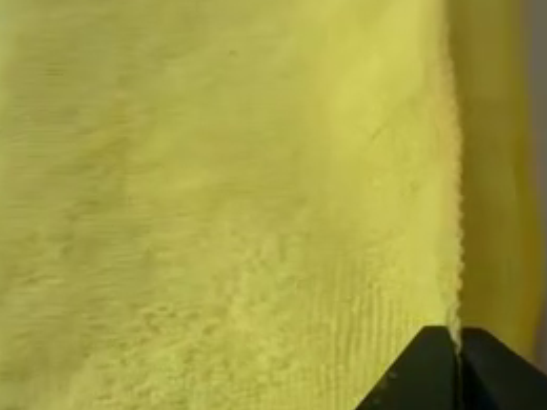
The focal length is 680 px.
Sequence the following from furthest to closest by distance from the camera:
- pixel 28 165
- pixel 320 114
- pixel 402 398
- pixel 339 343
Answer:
pixel 28 165
pixel 320 114
pixel 339 343
pixel 402 398

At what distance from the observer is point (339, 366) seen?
14.6cm

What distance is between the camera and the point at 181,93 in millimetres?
189

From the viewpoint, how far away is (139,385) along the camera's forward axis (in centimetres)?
16.4

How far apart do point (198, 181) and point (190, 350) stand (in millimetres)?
42

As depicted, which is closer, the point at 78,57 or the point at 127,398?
the point at 127,398

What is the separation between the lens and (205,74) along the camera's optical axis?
0.617ft

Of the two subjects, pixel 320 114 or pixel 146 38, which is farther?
pixel 146 38

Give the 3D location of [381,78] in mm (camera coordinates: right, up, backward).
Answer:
(26, 31, -165)

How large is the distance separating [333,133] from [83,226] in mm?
68

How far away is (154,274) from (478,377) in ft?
0.350

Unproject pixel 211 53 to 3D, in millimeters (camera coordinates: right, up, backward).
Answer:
(-15, 40, -190)

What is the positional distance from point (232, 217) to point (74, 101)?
0.059m

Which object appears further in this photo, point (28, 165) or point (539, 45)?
point (28, 165)

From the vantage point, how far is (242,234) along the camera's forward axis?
0.553 ft

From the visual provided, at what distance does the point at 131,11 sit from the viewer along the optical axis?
0.202 m

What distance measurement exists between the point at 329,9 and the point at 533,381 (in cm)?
12.5

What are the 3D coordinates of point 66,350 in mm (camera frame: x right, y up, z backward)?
(-49, -35, -174)

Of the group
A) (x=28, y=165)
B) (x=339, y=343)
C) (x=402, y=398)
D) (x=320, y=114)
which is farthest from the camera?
(x=28, y=165)

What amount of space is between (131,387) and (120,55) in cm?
9.0

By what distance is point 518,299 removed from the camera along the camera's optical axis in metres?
0.146

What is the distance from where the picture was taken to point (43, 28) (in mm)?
208

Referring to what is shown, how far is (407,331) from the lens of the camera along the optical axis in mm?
141
